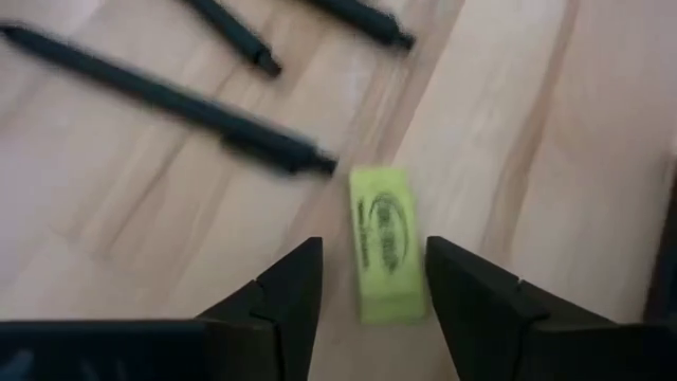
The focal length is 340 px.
Q: Which one is farther, camera-wise: point 113,239 or point 276,25?
A: point 276,25
Q: Give the depth of point 109,294 relative to the camera. (Unit: centimeters)
A: 10.6
Q: Kindly provide the distance between point 122,178 and point 109,294. (Unit: centimeters)
A: 3.9
Q: From where this photo was taken, how far away is point 158,108? (Unit: centimeters)
A: 12.6
Q: Looking at this photo, what's the depth of point 122,178? (Unit: centimeters)
A: 11.8
Q: Depth-wise, which is further back, point 322,358 or point 331,121?
A: point 331,121
Q: Q: distance between point 113,239 and point 276,25? (Unit: centimeters)
A: 10.1
